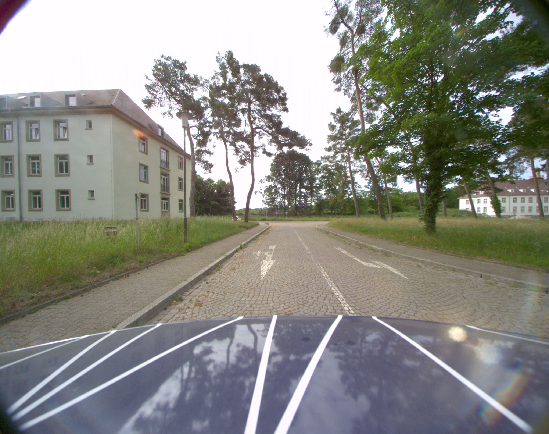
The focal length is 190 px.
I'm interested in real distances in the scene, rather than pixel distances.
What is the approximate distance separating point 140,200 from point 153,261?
21020 millimetres

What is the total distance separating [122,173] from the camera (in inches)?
796

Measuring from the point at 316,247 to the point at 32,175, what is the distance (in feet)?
96.1

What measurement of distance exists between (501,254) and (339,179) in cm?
3437

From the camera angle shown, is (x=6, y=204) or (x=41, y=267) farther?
(x=6, y=204)

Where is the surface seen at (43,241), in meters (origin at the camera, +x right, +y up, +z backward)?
(-5.48, -0.54, -4.57)

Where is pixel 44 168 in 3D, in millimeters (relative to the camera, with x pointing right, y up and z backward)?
(-23358, 5112, -19456)

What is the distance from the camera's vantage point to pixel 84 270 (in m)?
4.28

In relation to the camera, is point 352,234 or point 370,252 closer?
point 370,252

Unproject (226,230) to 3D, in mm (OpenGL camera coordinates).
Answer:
(-3651, -855, -14382)

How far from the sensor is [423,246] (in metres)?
8.14

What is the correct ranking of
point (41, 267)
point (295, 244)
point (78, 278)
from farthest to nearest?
point (295, 244) → point (78, 278) → point (41, 267)

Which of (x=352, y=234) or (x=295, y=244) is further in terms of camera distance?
(x=352, y=234)

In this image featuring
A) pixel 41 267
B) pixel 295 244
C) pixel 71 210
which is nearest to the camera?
pixel 41 267

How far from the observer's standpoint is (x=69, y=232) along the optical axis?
16.9 ft

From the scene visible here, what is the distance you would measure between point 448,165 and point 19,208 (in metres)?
35.8

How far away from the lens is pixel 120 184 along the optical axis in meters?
20.0

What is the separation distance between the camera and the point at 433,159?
867cm

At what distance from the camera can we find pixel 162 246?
745cm

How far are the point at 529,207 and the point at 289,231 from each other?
11981 centimetres

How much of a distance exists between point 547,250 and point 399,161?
604 centimetres

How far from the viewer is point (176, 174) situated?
99.6ft

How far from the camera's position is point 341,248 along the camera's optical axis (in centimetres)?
970
